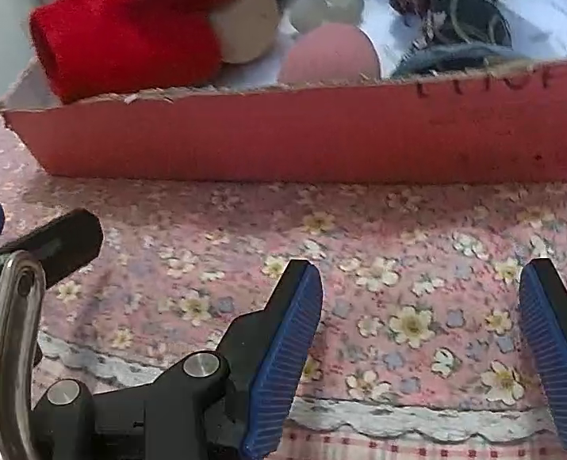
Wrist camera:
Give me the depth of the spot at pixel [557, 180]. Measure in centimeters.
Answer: 13.9 centimeters
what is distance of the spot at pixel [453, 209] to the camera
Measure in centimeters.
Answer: 14.9 centimeters
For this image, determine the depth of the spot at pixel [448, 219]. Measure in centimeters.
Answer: 14.7 centimeters
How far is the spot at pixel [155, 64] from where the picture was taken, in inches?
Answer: 7.6 inches
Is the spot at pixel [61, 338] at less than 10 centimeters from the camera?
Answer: no
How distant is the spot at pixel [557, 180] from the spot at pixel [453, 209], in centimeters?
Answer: 3.6 centimeters
